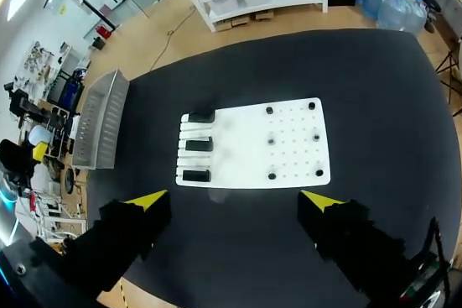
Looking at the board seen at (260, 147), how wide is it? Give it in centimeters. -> 15.8 centimeters
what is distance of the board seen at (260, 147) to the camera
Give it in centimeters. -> 31.5 centimeters
